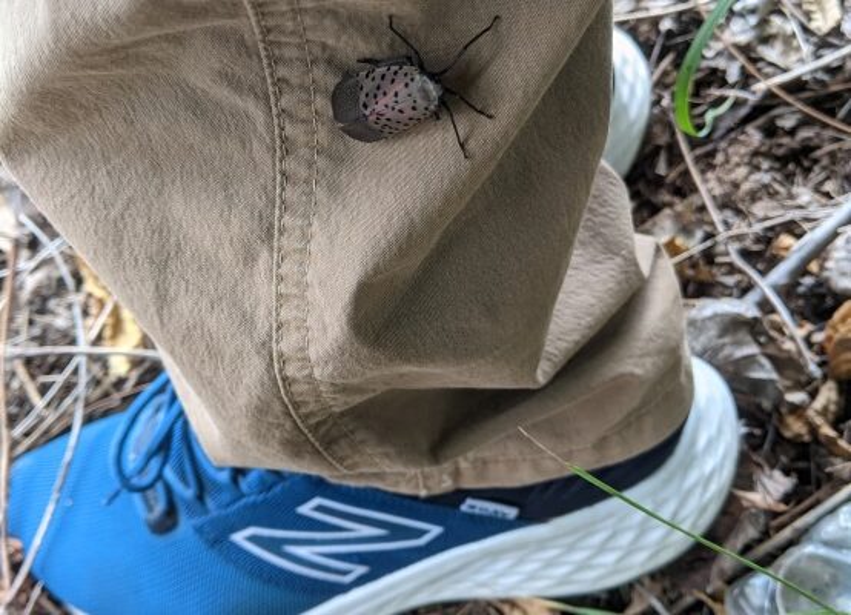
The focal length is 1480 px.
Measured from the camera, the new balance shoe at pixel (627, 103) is 61 centimeters away.
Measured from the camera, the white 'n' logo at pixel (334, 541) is 52 centimeters away.
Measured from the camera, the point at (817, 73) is 60 centimeters away.
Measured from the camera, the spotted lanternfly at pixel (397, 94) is 36 centimeters away.
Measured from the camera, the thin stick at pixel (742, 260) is 59 centimeters away.
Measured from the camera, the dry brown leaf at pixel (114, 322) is 67 centimeters away.
